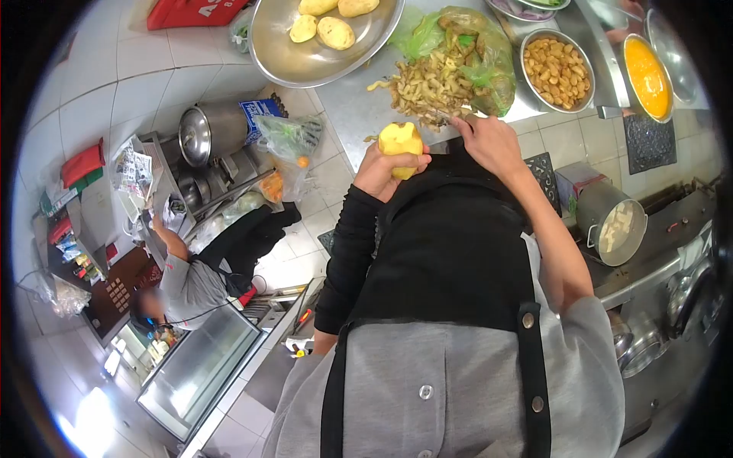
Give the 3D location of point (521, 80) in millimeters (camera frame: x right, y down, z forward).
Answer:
(316, -330, 342)

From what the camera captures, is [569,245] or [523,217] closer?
[569,245]

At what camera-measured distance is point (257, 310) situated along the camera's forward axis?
2393 millimetres

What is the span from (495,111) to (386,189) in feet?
0.861

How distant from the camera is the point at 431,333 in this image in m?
0.202

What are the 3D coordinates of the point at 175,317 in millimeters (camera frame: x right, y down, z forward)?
(-996, 419, 814)

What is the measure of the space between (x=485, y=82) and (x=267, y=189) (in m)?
1.719

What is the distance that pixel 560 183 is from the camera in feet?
3.333

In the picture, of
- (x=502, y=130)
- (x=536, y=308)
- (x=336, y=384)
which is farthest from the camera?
(x=502, y=130)

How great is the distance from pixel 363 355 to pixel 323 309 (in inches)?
7.89

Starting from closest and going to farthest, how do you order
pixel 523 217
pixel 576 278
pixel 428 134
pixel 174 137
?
pixel 576 278 < pixel 523 217 < pixel 428 134 < pixel 174 137

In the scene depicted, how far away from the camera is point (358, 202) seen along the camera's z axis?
1.168 ft

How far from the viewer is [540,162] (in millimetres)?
1072

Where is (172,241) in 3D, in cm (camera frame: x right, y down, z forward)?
(-102.1, 3.4, 87.0)

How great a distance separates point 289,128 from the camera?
1221 mm

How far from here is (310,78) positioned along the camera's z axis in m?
0.444

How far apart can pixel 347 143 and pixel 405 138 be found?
24.3 cm

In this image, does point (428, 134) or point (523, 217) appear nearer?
point (523, 217)

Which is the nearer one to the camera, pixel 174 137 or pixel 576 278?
pixel 576 278

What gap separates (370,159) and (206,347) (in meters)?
2.445

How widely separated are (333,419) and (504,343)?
0.168 meters

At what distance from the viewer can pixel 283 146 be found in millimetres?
1284

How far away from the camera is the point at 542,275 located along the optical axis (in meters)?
0.342
